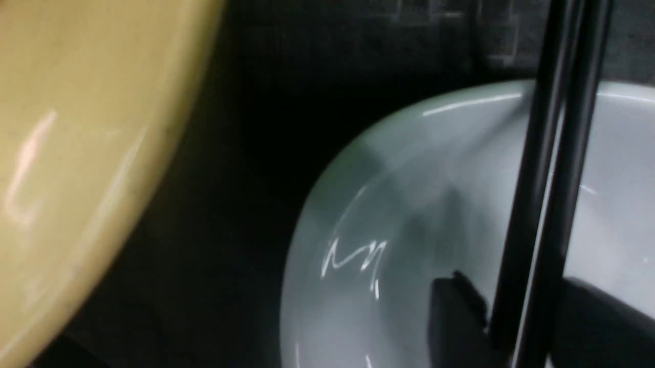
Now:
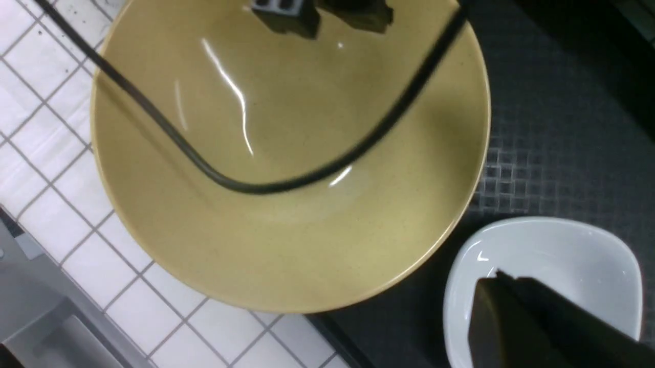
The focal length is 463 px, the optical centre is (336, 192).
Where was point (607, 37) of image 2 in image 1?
out of view
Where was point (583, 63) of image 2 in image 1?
out of view
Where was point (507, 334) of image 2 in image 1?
on the gripper
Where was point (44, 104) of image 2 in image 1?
out of view
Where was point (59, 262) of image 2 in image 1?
out of view
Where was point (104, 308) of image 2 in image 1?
out of view
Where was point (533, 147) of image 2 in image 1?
out of view
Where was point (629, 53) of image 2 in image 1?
out of view
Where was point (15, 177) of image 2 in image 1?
out of view
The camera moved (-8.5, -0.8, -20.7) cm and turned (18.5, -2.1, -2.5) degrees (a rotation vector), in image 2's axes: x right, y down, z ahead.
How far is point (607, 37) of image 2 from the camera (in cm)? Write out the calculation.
In image 1: out of view, so can't triangulate
Estimated depth ≈ 33.6 cm
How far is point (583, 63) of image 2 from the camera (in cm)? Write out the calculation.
In image 1: out of view, so can't triangulate
Estimated depth ≈ 33.9 cm
